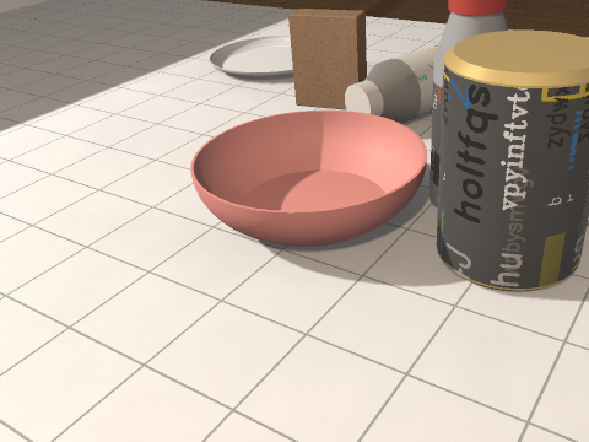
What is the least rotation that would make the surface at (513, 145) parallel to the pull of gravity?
0°

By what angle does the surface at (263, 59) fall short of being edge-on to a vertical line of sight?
90°

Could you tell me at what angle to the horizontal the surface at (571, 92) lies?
90°

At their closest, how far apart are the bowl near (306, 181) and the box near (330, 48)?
10.0 cm

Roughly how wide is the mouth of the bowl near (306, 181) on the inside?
13.2 cm

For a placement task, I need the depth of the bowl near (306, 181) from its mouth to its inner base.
3.4 cm

